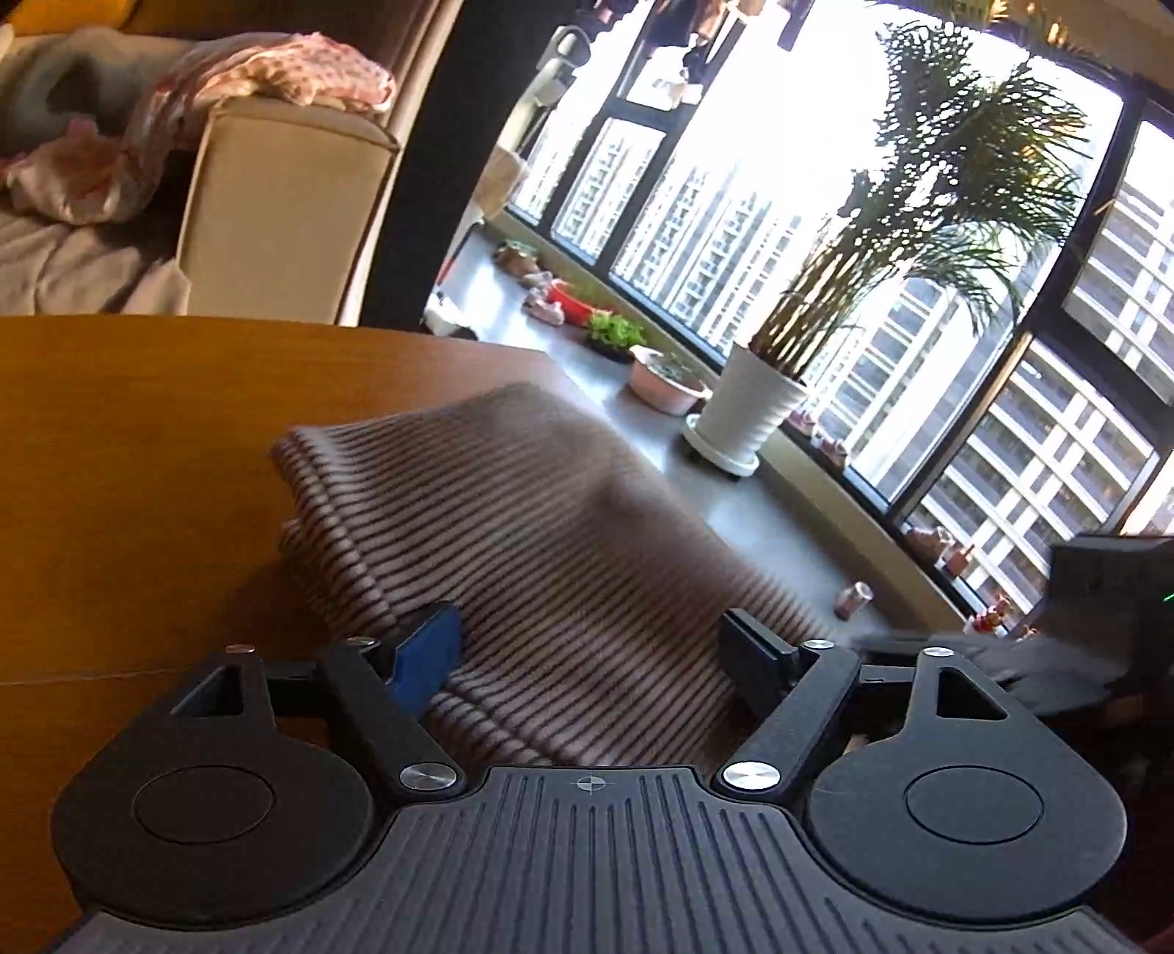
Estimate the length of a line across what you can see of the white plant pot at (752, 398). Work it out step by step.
Actual span ~ 40.2 cm
Opposite edges: (710, 462), (772, 368)
Span in pixels = sqrt((772 - 710)**2 + (462 - 368)**2) = 113 px
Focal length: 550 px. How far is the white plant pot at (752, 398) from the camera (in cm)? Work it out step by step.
Distance = focal length * actual span / span in pixels = 550 * 40.2 / 113 = 195.7 cm
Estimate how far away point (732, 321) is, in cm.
244.7
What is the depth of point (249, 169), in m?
0.45
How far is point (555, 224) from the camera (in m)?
3.26
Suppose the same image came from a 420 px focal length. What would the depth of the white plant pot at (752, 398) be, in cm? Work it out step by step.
Distance = focal length * actual span / span in pixels = 420 * 40.2 / 113 = 149.4 cm
